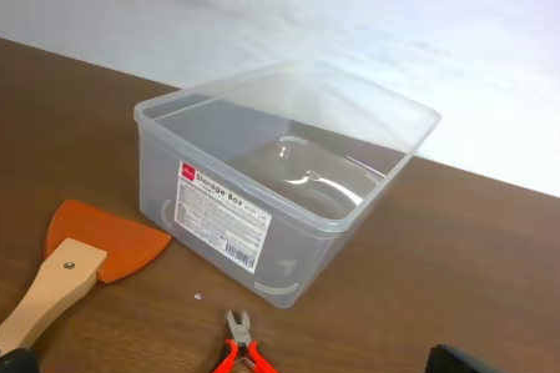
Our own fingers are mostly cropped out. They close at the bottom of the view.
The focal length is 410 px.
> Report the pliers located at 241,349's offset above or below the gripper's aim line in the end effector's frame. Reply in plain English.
It's 12.5 centimetres down in the gripper's frame.
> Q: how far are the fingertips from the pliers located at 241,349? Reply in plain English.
18.7 centimetres away.
